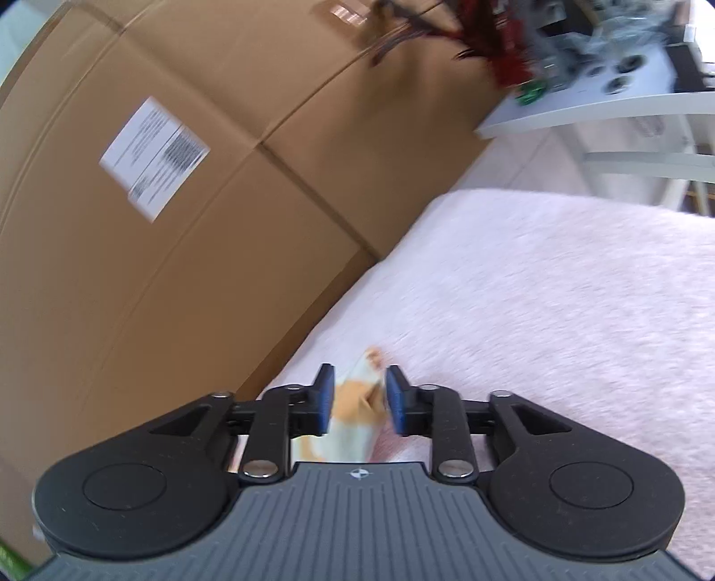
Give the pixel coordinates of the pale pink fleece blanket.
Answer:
[557,313]

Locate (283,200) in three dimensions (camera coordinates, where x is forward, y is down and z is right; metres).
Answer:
(0.291, -0.082, -0.070)

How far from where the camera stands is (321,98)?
274 millimetres

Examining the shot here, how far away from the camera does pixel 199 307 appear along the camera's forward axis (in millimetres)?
295

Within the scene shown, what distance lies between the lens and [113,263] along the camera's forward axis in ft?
0.848

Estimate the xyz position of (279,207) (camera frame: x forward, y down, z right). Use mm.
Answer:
(292, -76, -74)

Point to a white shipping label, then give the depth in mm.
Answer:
(154, 159), 246 mm

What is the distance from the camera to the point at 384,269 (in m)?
0.258

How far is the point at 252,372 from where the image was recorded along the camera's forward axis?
33.1cm

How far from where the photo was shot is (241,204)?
281 mm

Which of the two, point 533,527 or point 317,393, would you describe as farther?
point 317,393

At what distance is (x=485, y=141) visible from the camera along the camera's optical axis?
13.09 inches

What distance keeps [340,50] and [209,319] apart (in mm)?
293

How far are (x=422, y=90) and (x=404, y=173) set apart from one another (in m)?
0.096

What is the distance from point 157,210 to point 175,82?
124mm

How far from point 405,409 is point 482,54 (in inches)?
13.14

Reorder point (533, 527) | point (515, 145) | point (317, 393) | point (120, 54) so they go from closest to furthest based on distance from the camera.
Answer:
point (533, 527) < point (317, 393) < point (120, 54) < point (515, 145)

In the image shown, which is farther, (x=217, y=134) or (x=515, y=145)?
(x=515, y=145)

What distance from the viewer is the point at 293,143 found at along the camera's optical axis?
0.279 m
